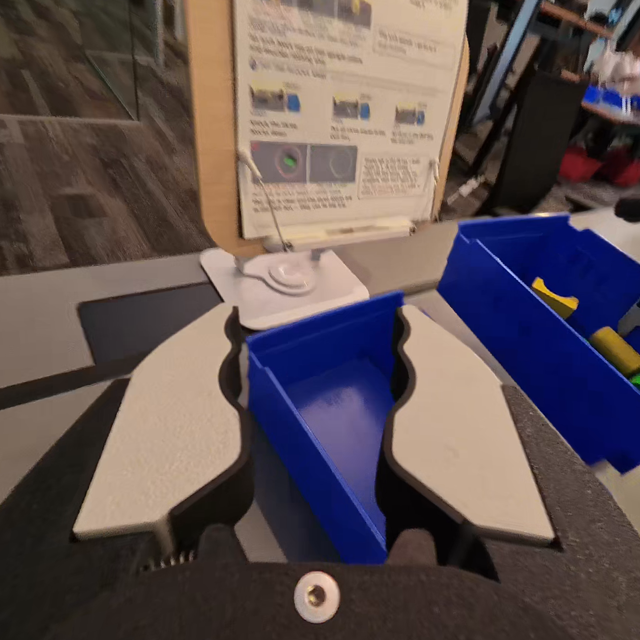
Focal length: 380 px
Is the spot at pixel (292, 465) less than 70 cm out from the lens? Answer yes or no.
Answer:
Yes
Which has more distance from the camera: the spot at pixel (348, 81) or the empty bin at (338, 412)? Tell me briefly.
Answer:
That would be the empty bin at (338, 412).
Next: the full bin at (544, 373) or the spot at pixel (514, 258), which is closer to the camera? Tell me briefly.
Answer:
the full bin at (544, 373)
Find the distance between the paper stand at (348, 74) and the camera. Tell me briefly.
Answer:
I'd say 37.3 cm.
How long would a straight line from the spot at pixel (514, 258) to the spot at pixel (85, 235) be? Tell me briefly.
Answer:
Roughly 165.3 cm.
